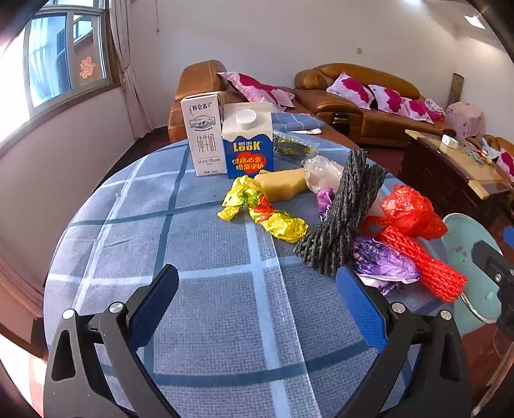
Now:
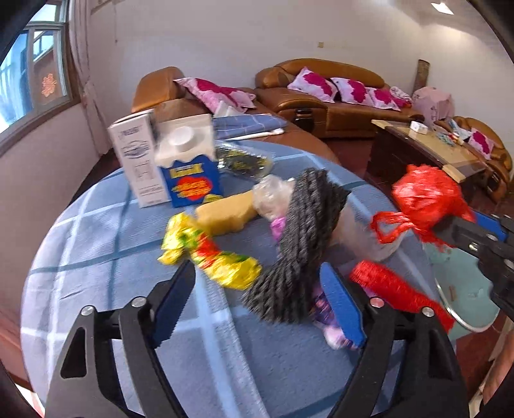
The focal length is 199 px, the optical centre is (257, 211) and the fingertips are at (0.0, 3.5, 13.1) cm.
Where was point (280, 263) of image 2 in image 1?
[324, 221]
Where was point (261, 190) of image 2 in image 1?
[311, 164]
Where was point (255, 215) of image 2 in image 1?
[303, 188]
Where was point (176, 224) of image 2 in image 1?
[238, 185]
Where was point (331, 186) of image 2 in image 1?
[370, 166]
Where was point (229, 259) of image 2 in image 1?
[282, 216]
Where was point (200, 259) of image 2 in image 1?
[257, 215]
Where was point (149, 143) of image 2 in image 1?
[215, 119]
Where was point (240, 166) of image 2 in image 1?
[288, 151]
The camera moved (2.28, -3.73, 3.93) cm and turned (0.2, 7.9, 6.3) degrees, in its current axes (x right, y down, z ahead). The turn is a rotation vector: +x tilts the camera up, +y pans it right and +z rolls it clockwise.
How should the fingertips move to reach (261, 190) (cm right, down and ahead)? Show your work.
Same point in image 1: (311, 164)
Lens distortion: too large to triangulate
Depth by eye ~ 18.4 cm
Right of the camera = (x - centre x) * depth / focal length = (261 - 257) * 18.4 / 199 = 0.4 cm
Down from the camera = (y - centre y) * depth / focal length = (190 - 211) * 18.4 / 199 = -1.9 cm
Offset = (right, down, depth) - fingertips = (0.4, -1.9, 18.4) - (0.0, 3.5, 13.1) = (0.4, -5.4, 5.3) cm
Between the fingers? no
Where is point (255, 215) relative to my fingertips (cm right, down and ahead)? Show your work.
Same point in image 1: (303, 188)
Lens distortion: small
With the camera's turn undone = (303, 188) rotated by (-0.2, -7.9, -6.3) degrees = (272, 186)
Shift in y = 186 - 215 = -29 px
Pixels from centre = 186 - 211 = -25 px
Depth = (focal length * move down - pixels from centre * move ahead) / shift = (199 * (-3.73) - (-25) * 3.93) / (-29) = (-742.27 - (-98.25)) / (-29) = -644.02 / (-29) = 22.2 cm
Right of the camera = (x - centre x) * depth / focal length = (255 - 257) * 22.2 / 199 = -0.2 cm
Down from the camera = (y - centre y) * depth / focal length = (215 - 211) * 22.2 / 199 = 0.4 cm
Offset = (right, down, depth) - fingertips = (-0.2, 0.4, 22.2) - (0.0, 3.5, 13.1) = (-0.2, -3.1, 9.1) cm
Between the fingers? no
